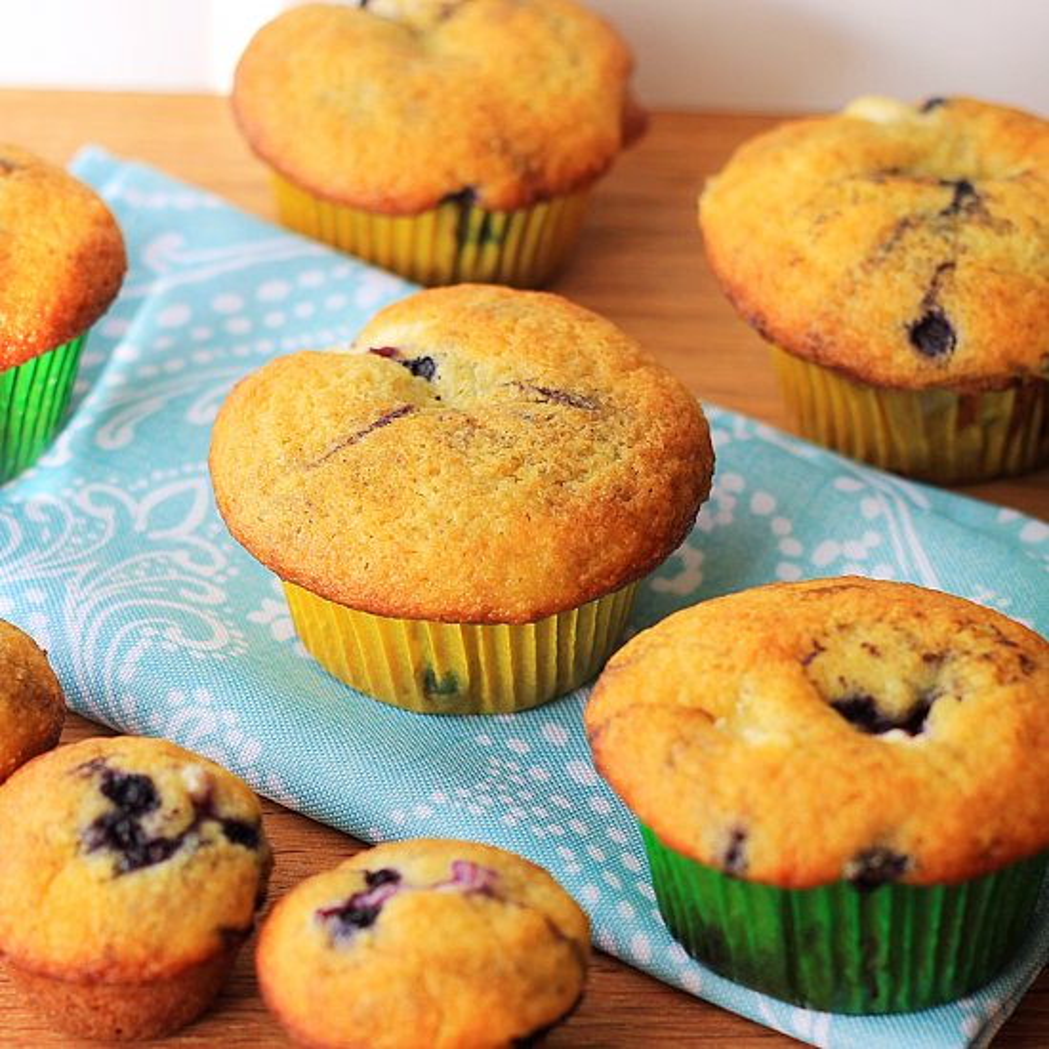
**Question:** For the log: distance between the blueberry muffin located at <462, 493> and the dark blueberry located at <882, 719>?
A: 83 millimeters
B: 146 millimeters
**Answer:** A

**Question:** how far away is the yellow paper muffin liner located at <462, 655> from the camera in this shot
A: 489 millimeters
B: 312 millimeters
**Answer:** A

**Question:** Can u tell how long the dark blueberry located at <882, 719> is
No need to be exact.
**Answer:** 14 millimeters

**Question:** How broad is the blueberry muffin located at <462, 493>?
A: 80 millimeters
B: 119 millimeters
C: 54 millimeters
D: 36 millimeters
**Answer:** A

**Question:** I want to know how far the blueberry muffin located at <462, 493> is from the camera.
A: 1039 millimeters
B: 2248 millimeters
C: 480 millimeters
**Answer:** C

